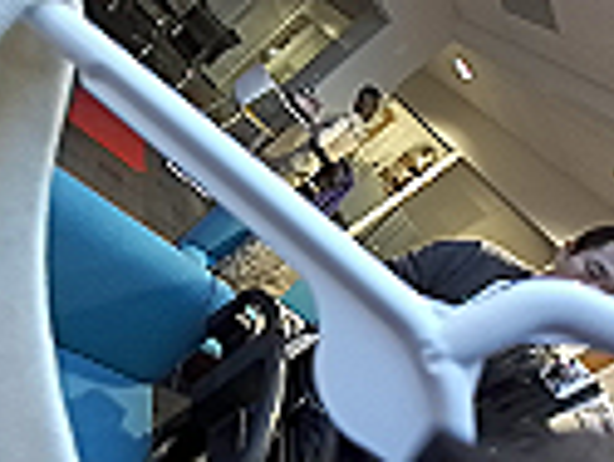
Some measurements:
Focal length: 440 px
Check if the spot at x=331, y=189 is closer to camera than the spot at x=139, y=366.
No.
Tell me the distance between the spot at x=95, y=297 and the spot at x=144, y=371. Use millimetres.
253 millimeters
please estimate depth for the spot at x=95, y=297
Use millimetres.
931 millimeters from the camera.
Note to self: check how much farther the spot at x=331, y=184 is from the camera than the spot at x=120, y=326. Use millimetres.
2245 millimeters farther.
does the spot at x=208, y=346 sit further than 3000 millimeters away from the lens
No.
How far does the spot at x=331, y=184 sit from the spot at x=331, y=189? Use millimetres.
The distance is about 36 millimeters.
